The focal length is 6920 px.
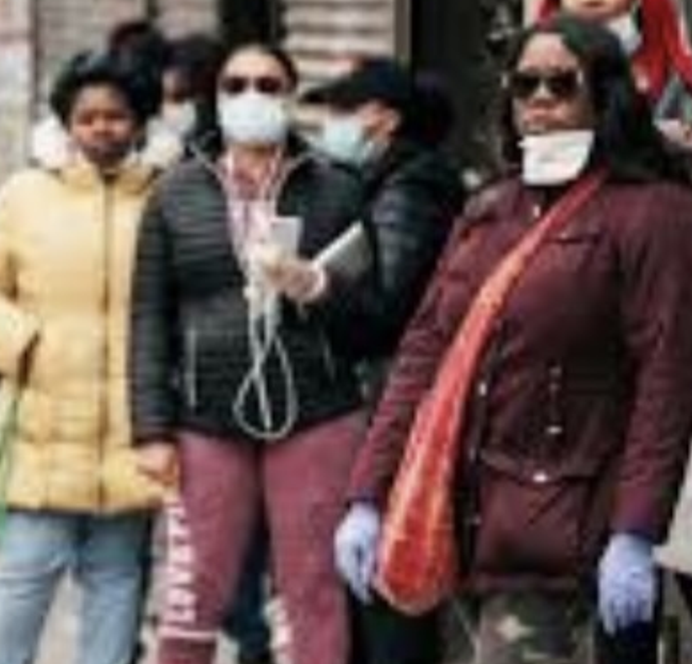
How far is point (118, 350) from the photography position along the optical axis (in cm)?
1631

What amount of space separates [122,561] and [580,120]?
491 centimetres

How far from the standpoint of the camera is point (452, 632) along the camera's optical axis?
18919 mm

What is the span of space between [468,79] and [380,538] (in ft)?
30.2

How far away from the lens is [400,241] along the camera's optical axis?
15.8 metres

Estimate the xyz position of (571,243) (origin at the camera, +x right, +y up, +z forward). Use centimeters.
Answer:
(39, 15, 1199)

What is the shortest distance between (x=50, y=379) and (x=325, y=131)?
3.84ft

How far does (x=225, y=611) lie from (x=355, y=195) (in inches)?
39.0

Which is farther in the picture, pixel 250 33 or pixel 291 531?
pixel 250 33

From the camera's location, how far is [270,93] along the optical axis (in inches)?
595

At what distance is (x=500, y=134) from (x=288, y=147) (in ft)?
7.10

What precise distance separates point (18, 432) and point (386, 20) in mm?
6007

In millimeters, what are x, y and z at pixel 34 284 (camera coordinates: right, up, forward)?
(-729, 111, 16226)

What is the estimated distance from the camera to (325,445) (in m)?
15.2

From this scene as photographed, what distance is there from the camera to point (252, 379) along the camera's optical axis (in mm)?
15068

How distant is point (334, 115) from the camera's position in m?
16.6

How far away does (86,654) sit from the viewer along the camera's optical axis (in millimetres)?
16749

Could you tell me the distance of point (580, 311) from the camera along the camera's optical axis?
39.1ft

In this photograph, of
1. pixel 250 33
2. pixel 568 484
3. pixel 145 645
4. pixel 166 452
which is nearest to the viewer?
pixel 568 484

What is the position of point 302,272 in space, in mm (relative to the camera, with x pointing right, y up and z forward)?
(-93, 127, 14732)

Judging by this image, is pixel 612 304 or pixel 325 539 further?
pixel 325 539

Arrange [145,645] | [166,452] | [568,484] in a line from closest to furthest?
1. [568,484]
2. [166,452]
3. [145,645]

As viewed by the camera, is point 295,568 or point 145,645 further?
point 145,645
